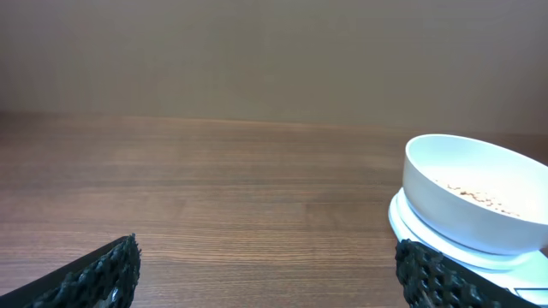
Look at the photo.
Question: Estimate, in the real 3D scene, the distance from the spot at pixel (463,157) to the spot at pixel (429,117). Use inches.
Answer: 12.0

Question: Say how far the spot at pixel (44,54) is from the spot at pixel (501,89). Use inches.
Answer: 37.3

Question: distance from the spot at pixel (506,112) to the spot at pixel (406,49) in inches?
Answer: 12.3

